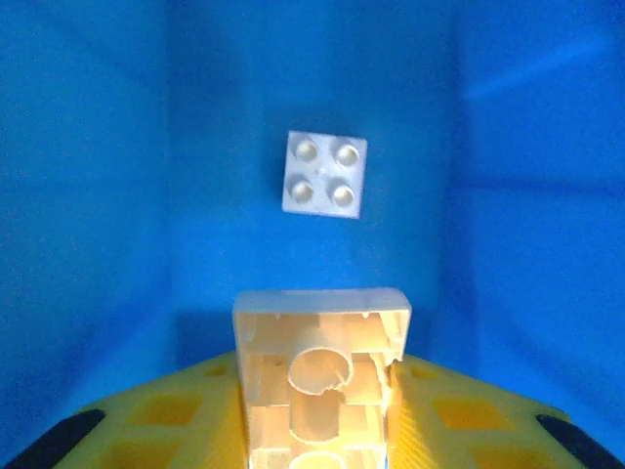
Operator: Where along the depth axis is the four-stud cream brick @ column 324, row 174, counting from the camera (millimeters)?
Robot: about 154 millimeters
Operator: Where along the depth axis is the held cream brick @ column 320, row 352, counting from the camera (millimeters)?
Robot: about 79 millimeters
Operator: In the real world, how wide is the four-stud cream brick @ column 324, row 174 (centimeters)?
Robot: about 3.2 centimeters
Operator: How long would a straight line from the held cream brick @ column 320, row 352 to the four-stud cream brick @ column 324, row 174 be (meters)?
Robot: about 0.089 meters
